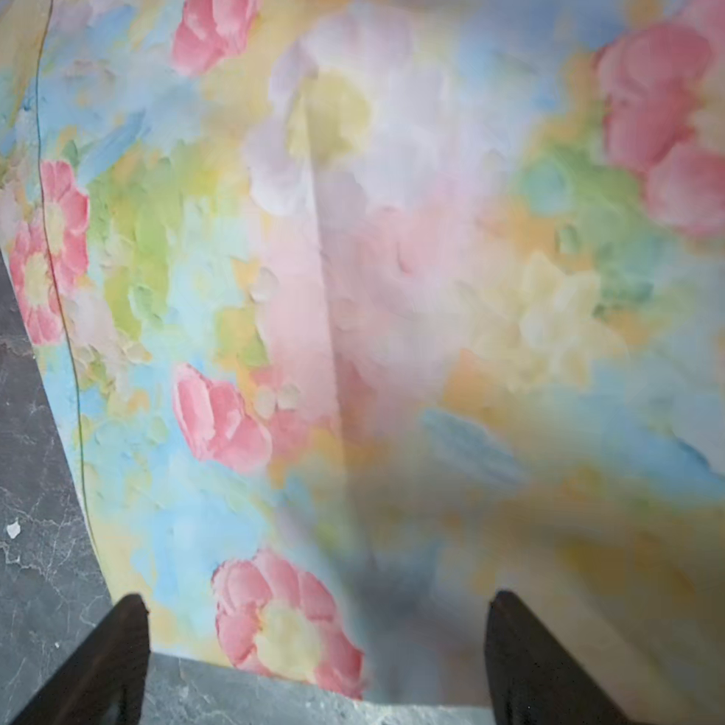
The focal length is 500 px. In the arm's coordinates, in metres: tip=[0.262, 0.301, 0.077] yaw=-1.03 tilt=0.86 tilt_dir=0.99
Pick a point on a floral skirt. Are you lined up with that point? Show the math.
Floral skirt: pixel (512, 235)
Spot straight below the gripper: (374, 598)
Offset right in the picture: about 0.043 m
Offset up in the picture: about 0.072 m
Picture right, in the arm's axes = (cos(yaw), sin(yaw)) = (cos(-1.03), sin(-1.03)) = (0.515, -0.857)
Picture up, in the arm's axes = (-sin(yaw), cos(yaw)) = (0.857, 0.515)
Move = offset right * picture right + offset up * picture up = 0.043 * (0.515, -0.857) + 0.072 * (0.857, 0.515) = (0.084, 0.000) m
New position = tip + move = (0.262, 0.301) + (0.084, 0.000) = (0.346, 0.301) m
Distance to move = sqrt(0.084^2 + 0.000^2) = 0.084 m
Lined up (within 0.02 m)? 0.084 >= 0.02, so no
